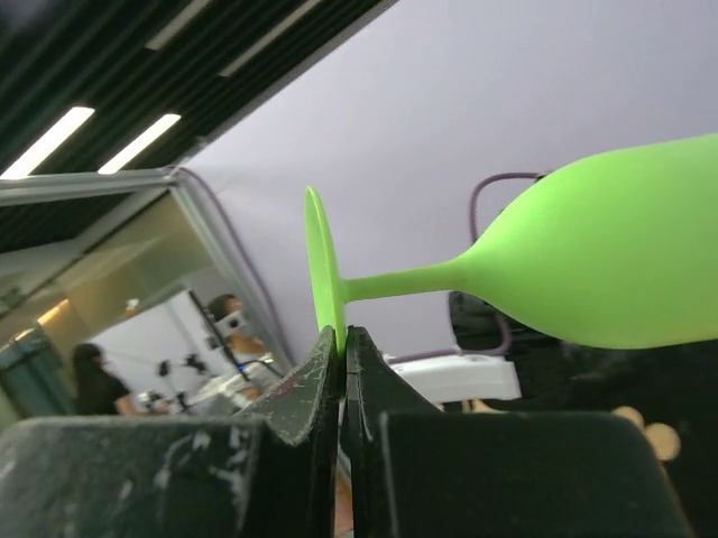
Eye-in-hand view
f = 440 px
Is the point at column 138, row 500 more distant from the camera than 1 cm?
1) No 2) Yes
2
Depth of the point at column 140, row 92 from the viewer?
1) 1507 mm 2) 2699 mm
2
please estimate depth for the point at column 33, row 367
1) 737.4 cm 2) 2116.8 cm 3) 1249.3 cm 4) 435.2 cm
4
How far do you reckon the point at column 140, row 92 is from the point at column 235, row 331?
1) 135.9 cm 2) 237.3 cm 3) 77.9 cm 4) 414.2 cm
2
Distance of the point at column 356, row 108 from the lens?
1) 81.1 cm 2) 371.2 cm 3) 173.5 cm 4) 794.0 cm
1
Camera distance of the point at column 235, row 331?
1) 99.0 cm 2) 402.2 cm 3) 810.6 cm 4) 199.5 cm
1
